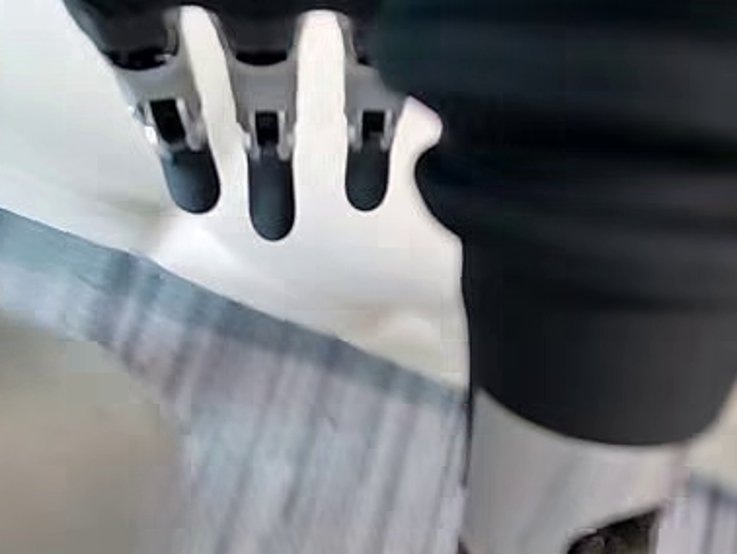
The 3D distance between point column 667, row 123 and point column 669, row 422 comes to 3.3 cm.
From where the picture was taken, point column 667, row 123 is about 5.6 cm away.
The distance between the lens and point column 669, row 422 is 6.8 cm.
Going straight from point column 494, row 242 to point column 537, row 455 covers 2.8 cm.
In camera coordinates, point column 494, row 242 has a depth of 6.7 cm.
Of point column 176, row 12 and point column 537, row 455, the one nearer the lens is point column 537, row 455.
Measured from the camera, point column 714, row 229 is 5.8 cm away.
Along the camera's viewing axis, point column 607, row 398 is 6.9 cm out.
